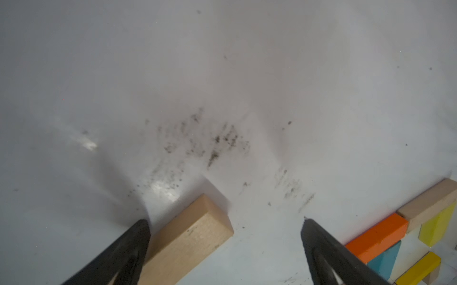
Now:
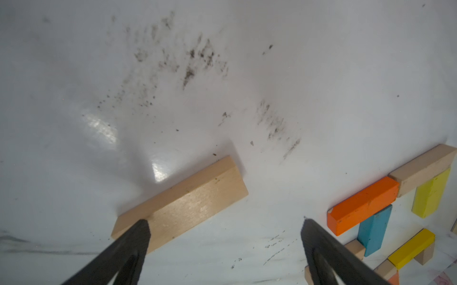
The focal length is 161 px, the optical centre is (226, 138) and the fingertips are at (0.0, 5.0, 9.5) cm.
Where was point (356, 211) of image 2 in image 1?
[367, 251]
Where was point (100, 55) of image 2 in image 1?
[132, 152]
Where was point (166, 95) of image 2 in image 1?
[191, 176]
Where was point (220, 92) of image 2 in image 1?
[241, 167]
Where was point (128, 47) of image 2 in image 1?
[159, 142]
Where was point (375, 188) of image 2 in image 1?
[385, 226]
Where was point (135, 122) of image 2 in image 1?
[162, 203]
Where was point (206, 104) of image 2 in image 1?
[228, 178]
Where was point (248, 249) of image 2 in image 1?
out of view
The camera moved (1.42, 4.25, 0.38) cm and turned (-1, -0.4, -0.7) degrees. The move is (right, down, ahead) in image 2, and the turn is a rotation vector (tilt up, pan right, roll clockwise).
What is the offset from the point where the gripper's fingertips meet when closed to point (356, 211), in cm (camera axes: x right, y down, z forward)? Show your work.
In image 1: (367, 251)
Lens distortion: small
With the camera's turn undone = (367, 251) rotated by (1, 0.4, 0.7) degrees = (366, 249)
Disparity in y = 249 - 211 = 38 px
Pixels from centre = 249 - 138 = 111 px
Depth = (focal length * move down - pixels from centre * move ahead) / disparity = (161 * 4.25 - 111 * 0.38) / 38 = (684.25 - 42.18) / 38 = 642.07 / 38 = 16.9 cm
Right of the camera ~ 13.8 cm
Down from the camera ~ 7.2 cm
Offset = (right, down, depth) - fingertips = (13.8, 7.2, 16.9) - (0.0, 5.0, 9.5) = (13.8, 2.2, 7.4) cm
Would closing now pinch that exact spot? no
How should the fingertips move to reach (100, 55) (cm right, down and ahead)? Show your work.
In image 1: (132, 152)
Lens distortion: small
With the camera's turn undone = (132, 152) rotated by (1, 0.4, 0.7) degrees = (133, 148)
Disparity in y = 148 - 55 = 93 px
Pixels from centre = 148 - 138 = 10 px
Depth = (focal length * move down - pixels from centre * move ahead) / disparity = (161 * 4.25 - 10 * 0.38) / 93 = (684.25 - 3.8) / 93 = 680.45 / 93 = 7.3 cm
Right of the camera ~ -5.7 cm
Down from the camera ~ -3.6 cm
Offset = (right, down, depth) - fingertips = (-5.7, -3.6, 7.3) - (0.0, 5.0, 9.5) = (-5.7, -8.6, -2.2) cm
Would closing now pinch that exact spot? no
